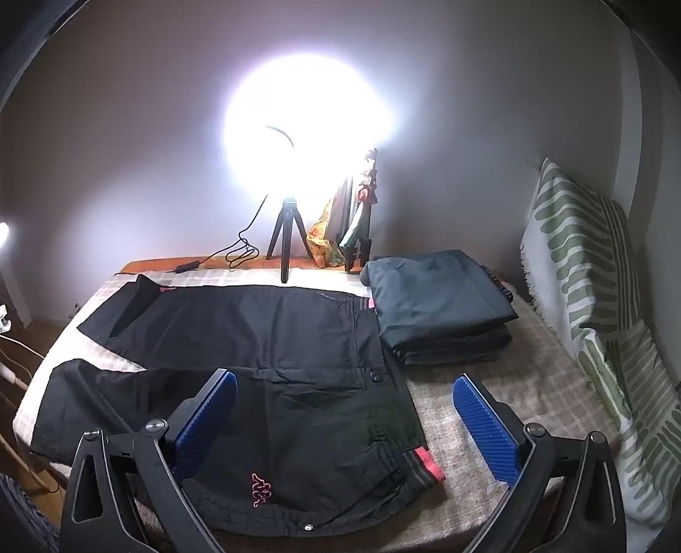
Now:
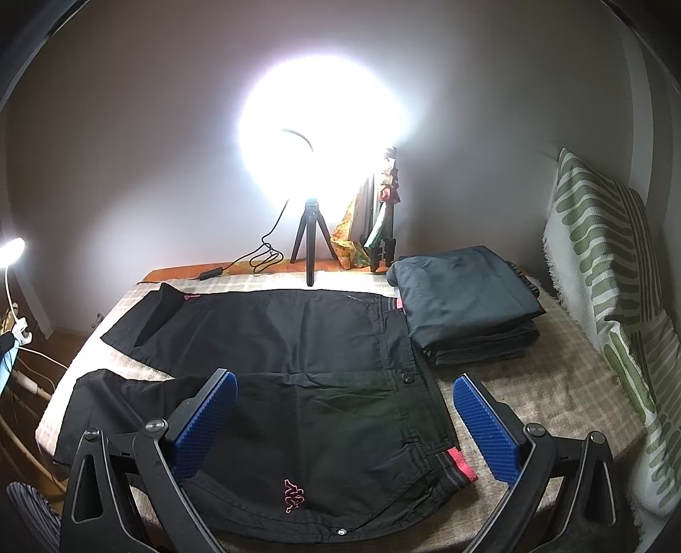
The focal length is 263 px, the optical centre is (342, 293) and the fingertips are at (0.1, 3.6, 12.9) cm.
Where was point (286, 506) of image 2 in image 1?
[253, 500]
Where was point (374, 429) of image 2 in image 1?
[343, 425]
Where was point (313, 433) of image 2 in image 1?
[282, 427]
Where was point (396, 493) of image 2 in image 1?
[364, 490]
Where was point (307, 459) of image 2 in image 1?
[276, 454]
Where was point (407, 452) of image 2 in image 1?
[374, 450]
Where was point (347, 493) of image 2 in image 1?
[315, 489]
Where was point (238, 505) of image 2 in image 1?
[207, 497]
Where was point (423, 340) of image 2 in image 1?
[392, 340]
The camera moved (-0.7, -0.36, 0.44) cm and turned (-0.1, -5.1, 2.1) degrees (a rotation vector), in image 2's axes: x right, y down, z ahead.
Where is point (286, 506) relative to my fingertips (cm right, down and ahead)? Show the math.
Same point in image 1: (253, 500)
Lens distortion: too large to triangulate
Depth by eye ≈ 20.3 cm
Right of the camera ≈ -6.0 cm
Down from the camera ≈ 22.4 cm
Offset = (right, down, depth) − fingertips = (-6.0, 22.4, 20.3) − (0.1, 3.6, 12.9) = (-6.1, 18.8, 7.4) cm
Would the fingertips close on that exact spot? no
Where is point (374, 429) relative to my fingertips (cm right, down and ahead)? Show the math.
Same point in image 1: (343, 425)
Lens distortion: too large to triangulate
Depth by eye ≈ 28.8 cm
Right of the camera ≈ 3.9 cm
Down from the camera ≈ 16.6 cm
Offset = (right, down, depth) − fingertips = (3.9, 16.6, 28.8) − (0.1, 3.6, 12.9) = (3.8, 13.0, 15.9) cm
Would the fingertips close on that exact spot? no
